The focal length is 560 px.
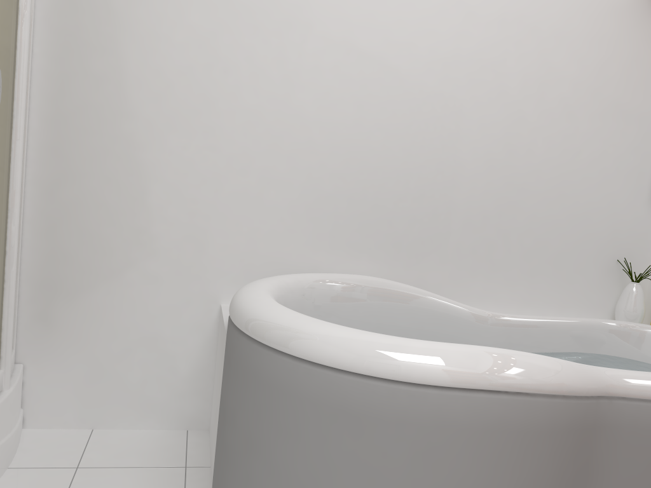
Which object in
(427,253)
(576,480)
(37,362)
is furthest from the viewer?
(427,253)

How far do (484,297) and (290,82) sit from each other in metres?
1.15

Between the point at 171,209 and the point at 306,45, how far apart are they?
761mm

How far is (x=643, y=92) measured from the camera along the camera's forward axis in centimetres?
236

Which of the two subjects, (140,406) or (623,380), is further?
(140,406)

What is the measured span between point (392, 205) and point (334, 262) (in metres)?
0.31

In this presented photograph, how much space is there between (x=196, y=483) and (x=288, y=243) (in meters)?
0.87

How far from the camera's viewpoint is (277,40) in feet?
6.58

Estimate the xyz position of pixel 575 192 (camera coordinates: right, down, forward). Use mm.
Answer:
(1037, -215, 2344)

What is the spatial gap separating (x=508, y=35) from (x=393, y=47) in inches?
18.7

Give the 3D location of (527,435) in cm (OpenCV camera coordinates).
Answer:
(44, 42, 124)

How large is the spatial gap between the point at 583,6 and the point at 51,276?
7.41ft

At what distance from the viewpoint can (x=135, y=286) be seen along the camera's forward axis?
6.58 ft

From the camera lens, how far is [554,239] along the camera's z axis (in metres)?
2.35

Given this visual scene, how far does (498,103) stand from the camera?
2.22 metres

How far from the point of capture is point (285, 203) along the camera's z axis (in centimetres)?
209

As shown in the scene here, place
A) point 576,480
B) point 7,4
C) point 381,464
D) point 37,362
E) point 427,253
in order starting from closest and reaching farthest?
point 381,464 → point 576,480 → point 7,4 → point 37,362 → point 427,253

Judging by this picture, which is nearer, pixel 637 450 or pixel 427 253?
pixel 637 450

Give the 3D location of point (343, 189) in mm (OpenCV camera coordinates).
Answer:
(68, -208, 2128)

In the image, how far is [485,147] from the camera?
87.9 inches

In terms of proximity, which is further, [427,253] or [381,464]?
[427,253]

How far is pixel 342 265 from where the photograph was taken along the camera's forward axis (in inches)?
85.2

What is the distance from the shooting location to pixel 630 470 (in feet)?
4.84
